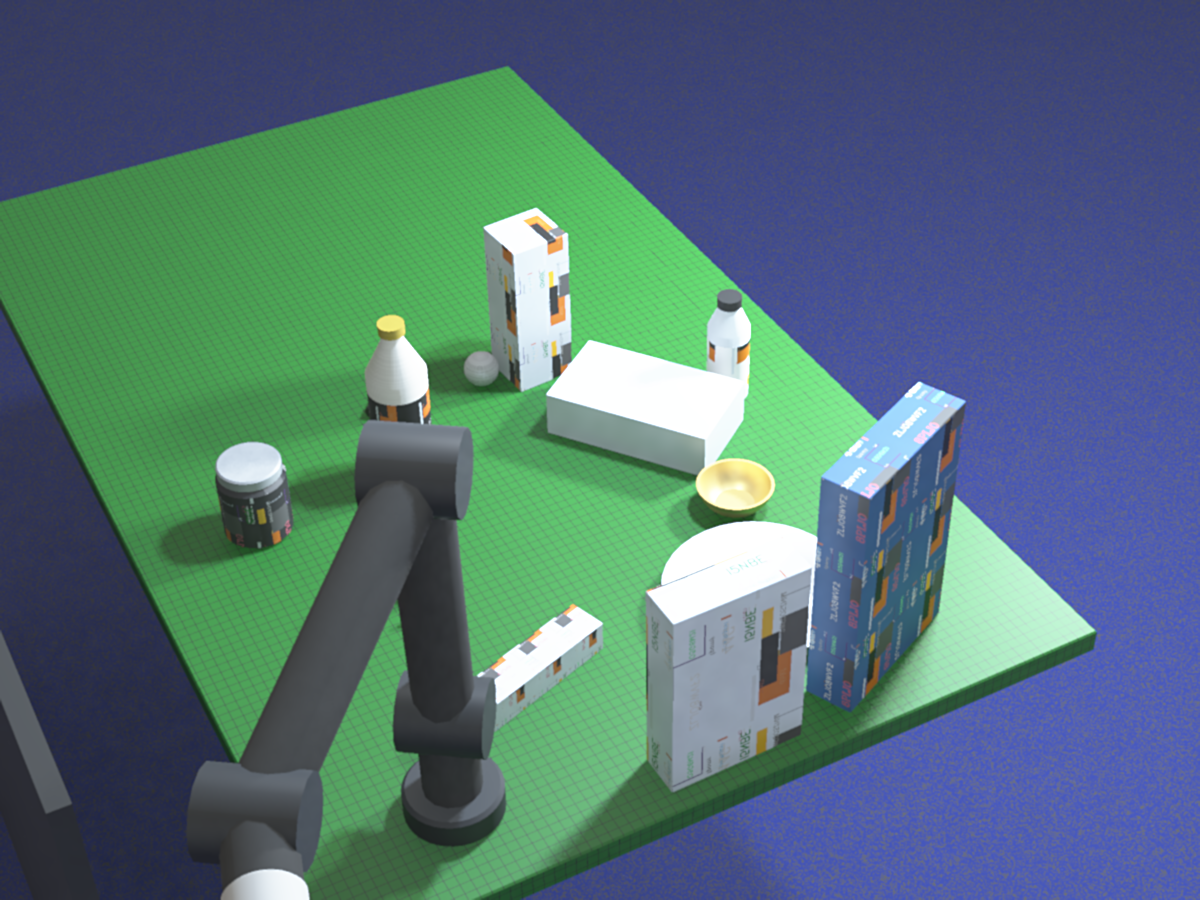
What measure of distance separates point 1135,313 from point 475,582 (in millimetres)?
2147

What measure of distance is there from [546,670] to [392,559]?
48.6 centimetres

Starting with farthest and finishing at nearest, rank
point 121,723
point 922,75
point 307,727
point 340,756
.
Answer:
point 922,75 → point 121,723 → point 340,756 → point 307,727

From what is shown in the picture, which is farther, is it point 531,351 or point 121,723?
point 121,723

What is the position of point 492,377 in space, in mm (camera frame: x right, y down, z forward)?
(-132, -89, 2389)

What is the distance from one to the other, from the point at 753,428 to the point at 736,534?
213 mm

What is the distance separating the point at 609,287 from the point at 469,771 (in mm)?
918

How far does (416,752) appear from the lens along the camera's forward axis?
1789 mm

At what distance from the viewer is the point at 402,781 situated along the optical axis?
187.4 centimetres

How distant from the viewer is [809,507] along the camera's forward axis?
7.285 ft

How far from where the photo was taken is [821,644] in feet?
6.382

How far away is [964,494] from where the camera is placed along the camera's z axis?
3.449 meters

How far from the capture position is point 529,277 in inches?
90.59

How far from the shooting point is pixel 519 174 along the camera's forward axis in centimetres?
279.3

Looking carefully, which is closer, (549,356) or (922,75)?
(549,356)

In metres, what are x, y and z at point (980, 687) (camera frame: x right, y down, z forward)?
(0.394, 0.246, 2.011)

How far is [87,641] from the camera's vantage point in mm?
3205
